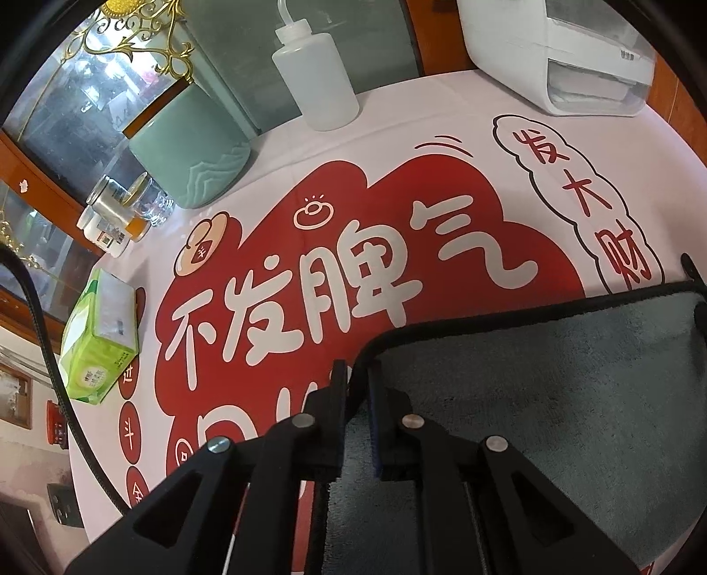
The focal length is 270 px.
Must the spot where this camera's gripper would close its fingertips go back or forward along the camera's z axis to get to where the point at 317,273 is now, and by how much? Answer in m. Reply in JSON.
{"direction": "forward", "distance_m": 0.048}

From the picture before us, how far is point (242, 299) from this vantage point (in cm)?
19.0

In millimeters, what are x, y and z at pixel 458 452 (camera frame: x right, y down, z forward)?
(33, 47, 69)

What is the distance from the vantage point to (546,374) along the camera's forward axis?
4.14 inches

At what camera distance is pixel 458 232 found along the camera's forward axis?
0.521 feet

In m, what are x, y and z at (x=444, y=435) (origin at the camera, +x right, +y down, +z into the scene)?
(0.028, 0.041, 0.072)

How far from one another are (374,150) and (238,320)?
0.18 meters

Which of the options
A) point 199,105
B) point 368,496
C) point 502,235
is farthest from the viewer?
point 199,105

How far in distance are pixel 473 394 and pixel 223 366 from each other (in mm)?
158

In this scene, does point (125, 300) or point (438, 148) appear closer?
point (438, 148)

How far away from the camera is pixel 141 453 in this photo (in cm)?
16.5

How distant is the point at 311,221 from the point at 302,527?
0.21 meters

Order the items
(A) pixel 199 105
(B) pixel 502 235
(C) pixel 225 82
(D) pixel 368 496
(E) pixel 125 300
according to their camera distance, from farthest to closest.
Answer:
(C) pixel 225 82 → (E) pixel 125 300 → (A) pixel 199 105 → (B) pixel 502 235 → (D) pixel 368 496

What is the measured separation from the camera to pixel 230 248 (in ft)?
0.71

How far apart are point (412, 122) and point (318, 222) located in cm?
14.3

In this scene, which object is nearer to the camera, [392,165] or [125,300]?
[392,165]

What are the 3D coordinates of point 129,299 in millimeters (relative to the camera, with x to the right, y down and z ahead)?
(-254, 0, 234)

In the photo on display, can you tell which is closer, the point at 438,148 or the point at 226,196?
the point at 438,148

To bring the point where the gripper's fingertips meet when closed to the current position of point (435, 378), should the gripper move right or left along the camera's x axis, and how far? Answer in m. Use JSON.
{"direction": "right", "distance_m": 0.040}

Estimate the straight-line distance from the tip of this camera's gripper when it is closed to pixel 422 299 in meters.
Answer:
0.06

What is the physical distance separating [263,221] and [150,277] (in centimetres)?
16.6

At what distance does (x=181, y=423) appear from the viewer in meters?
0.16

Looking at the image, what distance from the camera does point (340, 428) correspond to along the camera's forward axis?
8.0 cm

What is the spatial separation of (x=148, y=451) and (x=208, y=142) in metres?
0.30

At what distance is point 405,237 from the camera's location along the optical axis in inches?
6.64

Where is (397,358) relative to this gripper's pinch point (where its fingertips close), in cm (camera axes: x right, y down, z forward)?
(2.3, -0.6, 0.1)

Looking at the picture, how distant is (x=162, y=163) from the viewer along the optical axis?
0.653 ft
